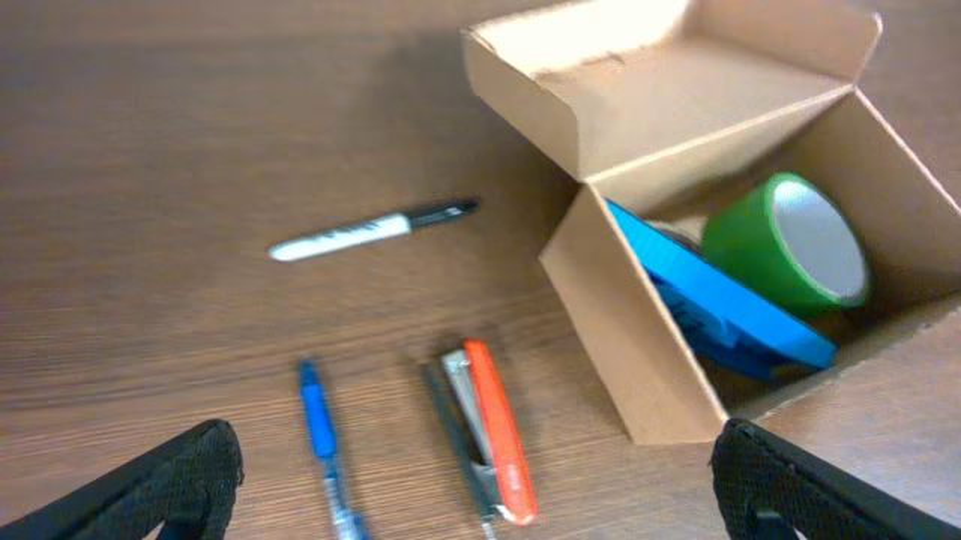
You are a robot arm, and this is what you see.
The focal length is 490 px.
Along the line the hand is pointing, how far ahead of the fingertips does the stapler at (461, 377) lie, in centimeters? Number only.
16.0
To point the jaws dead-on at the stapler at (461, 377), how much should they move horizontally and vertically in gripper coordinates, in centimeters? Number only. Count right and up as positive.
[-1.1, -11.1]
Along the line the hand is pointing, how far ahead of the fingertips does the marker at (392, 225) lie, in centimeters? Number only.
23.2
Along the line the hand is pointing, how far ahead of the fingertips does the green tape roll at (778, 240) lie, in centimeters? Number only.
18.5
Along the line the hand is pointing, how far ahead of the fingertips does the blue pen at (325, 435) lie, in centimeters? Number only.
13.3
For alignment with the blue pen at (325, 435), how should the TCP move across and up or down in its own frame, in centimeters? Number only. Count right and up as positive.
[-8.8, -13.1]
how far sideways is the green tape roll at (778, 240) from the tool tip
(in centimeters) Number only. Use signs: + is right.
16.9
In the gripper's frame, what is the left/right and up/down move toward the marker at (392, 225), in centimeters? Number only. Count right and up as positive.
[-5.9, -4.3]
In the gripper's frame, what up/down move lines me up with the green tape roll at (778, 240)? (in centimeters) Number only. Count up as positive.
-3.4
